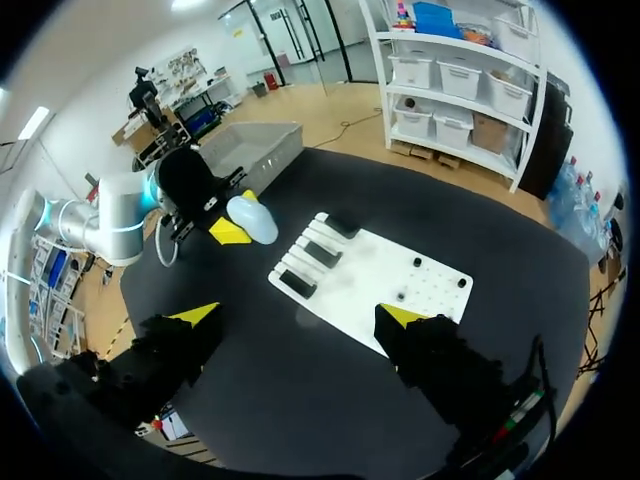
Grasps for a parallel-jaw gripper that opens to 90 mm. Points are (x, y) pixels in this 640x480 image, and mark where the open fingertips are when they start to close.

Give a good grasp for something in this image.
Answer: [[317, 269], [331, 248]]

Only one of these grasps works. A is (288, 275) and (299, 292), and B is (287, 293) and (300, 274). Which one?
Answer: B

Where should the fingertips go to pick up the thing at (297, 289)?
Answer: [[293, 299], [309, 277]]

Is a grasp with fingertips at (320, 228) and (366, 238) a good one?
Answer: Yes

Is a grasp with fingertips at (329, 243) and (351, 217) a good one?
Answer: Yes

